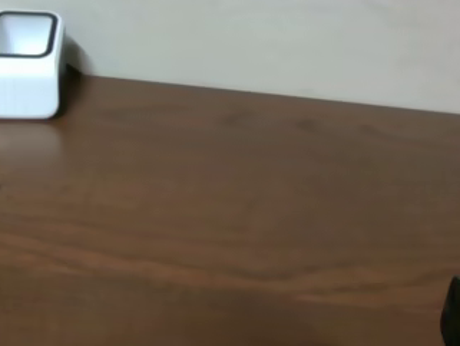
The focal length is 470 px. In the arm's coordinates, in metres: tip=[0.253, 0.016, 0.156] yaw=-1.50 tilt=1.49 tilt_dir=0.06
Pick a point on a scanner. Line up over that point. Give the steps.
Scanner: at (16, 65)
Going straight down, the gripper lands: below the image
Gap right in the image ~ -0.183 m
Gap up in the image ~ 0.386 m
Image right, in the arm's axes = (cos(yaw), sin(yaw)) = (cos(-1.50), sin(-1.50)) = (0.071, -0.997)
Image up, in the arm's axes = (-sin(yaw), cos(yaw)) = (0.997, 0.071)
Move = gap right * image right + gap up * image up = -0.183 * (0.071, -0.997) + 0.386 * (0.997, 0.071) = (0.372, 0.210) m
Goal = tip + move = (0.253, 0.016) + (0.372, 0.210) = (0.625, 0.226) m
Distance to move = sqrt(0.372**2 + 0.210**2) = 0.427 m
Lined up before the move (within 0.02 m)? 0.427 >= 0.02, so no
